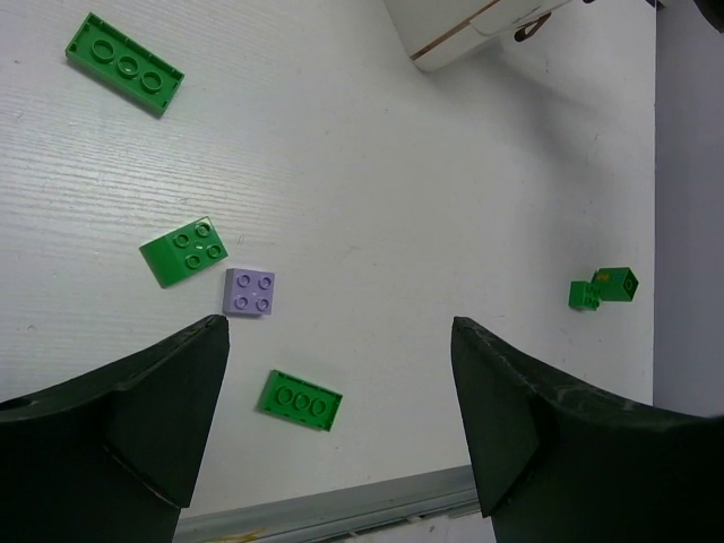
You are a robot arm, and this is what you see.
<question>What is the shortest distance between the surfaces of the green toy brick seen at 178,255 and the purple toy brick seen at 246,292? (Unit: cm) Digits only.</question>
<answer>1</answer>
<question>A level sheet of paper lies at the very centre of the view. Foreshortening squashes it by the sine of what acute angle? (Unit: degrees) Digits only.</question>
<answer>57</answer>
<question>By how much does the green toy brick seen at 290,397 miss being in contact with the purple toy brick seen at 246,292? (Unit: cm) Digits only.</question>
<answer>5</answer>
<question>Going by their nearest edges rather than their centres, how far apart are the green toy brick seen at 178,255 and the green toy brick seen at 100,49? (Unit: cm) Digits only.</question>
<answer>7</answer>
